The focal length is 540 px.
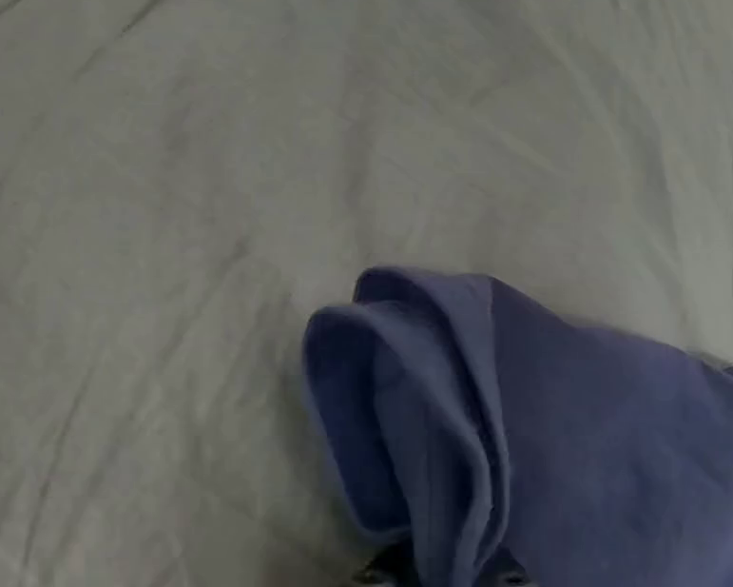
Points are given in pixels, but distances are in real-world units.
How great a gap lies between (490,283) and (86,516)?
10.3 cm

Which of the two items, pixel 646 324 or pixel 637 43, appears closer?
pixel 646 324

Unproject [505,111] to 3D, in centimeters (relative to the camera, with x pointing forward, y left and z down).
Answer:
(16.8, -4.4, -6.1)

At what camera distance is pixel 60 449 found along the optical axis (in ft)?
0.282

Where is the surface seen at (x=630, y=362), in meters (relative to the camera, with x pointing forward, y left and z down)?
(0.143, -0.076, 0.020)

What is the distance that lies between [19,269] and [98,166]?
0.027m

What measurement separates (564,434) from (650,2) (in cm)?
29.7

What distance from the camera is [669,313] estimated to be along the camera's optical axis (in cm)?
17.4

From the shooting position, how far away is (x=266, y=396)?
0.347ft

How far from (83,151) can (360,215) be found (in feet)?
0.216

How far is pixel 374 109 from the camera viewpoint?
0.143 meters

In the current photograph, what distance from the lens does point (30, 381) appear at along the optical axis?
8.7cm

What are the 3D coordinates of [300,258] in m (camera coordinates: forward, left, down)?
(0.119, 0.015, -0.008)

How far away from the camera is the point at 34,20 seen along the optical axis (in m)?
0.109

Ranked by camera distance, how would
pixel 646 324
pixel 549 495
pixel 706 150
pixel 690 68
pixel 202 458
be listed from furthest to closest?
pixel 690 68 → pixel 706 150 → pixel 646 324 → pixel 549 495 → pixel 202 458

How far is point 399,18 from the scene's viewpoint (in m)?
0.161

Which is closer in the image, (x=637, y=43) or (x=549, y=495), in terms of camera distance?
(x=549, y=495)

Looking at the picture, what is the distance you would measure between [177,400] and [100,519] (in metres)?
0.027

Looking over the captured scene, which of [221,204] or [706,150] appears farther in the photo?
[706,150]

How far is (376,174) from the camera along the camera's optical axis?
0.136 metres

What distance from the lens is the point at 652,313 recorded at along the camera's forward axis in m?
0.169

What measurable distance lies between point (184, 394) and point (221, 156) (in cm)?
5.4

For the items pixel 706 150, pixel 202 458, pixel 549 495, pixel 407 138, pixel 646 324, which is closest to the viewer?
pixel 202 458
